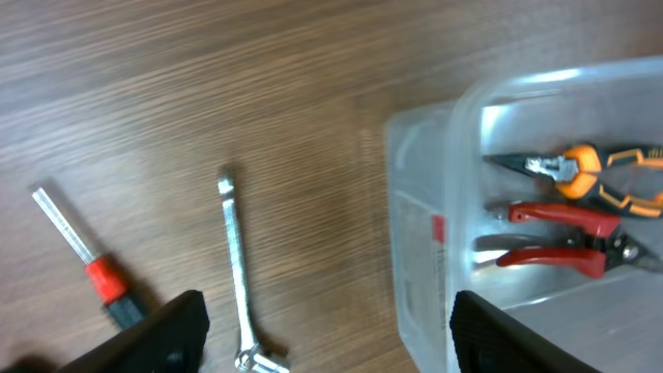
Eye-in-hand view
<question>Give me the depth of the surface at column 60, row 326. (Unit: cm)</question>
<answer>About 19.1 cm from the camera.</answer>
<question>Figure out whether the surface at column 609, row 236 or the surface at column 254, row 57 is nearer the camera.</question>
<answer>The closer one is the surface at column 254, row 57.</answer>
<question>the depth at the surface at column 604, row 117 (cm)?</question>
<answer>Roughly 24.9 cm from the viewpoint.</answer>
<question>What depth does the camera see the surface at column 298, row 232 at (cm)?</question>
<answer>It's about 21.2 cm away.</answer>
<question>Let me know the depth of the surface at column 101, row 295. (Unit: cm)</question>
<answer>About 19.3 cm from the camera.</answer>
